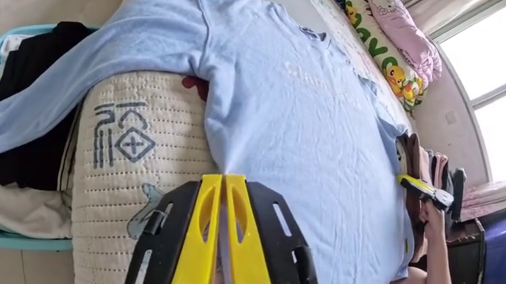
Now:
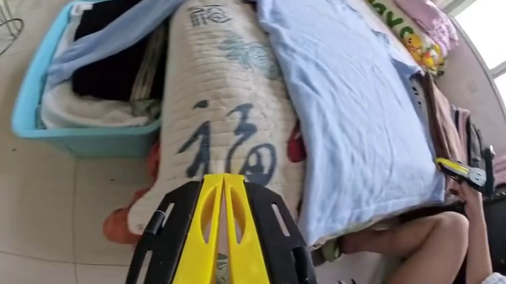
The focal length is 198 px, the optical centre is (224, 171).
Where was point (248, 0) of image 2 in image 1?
[196, 77]
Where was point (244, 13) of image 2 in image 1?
[183, 114]
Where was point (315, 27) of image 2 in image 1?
[294, 121]
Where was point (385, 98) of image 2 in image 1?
[365, 208]
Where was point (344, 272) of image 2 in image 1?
out of view
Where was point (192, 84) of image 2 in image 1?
out of view
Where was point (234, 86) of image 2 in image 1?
out of view
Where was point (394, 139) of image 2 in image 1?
[363, 272]
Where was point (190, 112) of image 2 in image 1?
out of view
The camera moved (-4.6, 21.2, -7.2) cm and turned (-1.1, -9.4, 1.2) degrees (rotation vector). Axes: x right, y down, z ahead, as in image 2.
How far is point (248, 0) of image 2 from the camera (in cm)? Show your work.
In image 1: (196, 77)
Lens distortion: too large to triangulate
Depth ≈ 29.6 cm
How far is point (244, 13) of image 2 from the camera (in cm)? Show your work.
In image 1: (183, 114)
Lens distortion: too large to triangulate
Depth ≈ 28.1 cm
